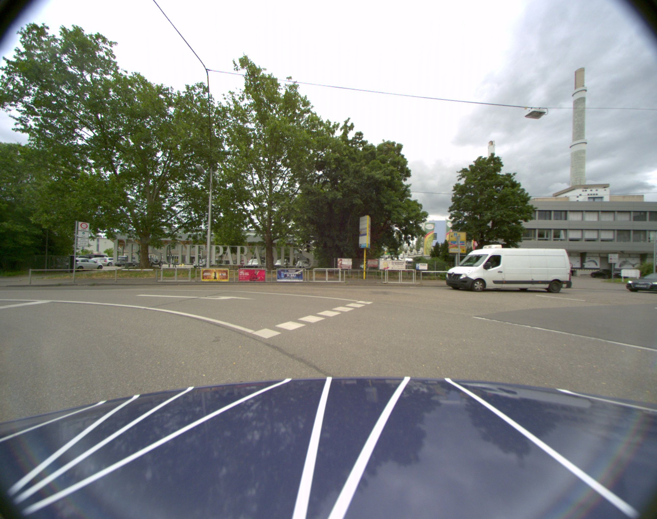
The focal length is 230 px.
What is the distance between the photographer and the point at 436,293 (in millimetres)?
12086

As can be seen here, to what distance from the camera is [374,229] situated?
67.1 ft

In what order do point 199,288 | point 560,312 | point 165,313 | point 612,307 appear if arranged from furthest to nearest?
point 199,288 → point 612,307 → point 560,312 → point 165,313

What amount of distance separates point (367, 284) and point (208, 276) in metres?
11.1

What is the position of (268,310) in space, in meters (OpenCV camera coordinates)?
(-1.95, 1.53, 7.36)

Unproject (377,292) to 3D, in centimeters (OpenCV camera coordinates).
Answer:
(238, 154, 1159)

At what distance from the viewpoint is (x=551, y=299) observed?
10.6 meters

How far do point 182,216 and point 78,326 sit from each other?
71.5ft

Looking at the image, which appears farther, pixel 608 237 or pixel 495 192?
pixel 608 237

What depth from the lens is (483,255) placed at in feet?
43.2

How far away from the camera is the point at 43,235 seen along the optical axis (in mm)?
24589

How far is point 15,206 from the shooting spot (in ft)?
73.4

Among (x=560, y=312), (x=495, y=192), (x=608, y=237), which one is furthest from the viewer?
(x=608, y=237)

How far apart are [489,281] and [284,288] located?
1127cm

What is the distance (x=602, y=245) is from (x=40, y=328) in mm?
61722

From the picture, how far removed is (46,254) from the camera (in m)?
28.1

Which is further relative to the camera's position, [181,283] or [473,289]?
[181,283]

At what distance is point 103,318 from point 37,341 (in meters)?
1.72

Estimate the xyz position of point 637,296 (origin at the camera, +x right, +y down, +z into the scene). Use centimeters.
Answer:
(1713, 191, 1287)

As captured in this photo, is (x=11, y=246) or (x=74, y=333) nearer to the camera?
(x=74, y=333)

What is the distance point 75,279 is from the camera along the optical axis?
17.6 metres

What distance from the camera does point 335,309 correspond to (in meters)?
7.66

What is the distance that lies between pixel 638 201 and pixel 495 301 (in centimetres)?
5391
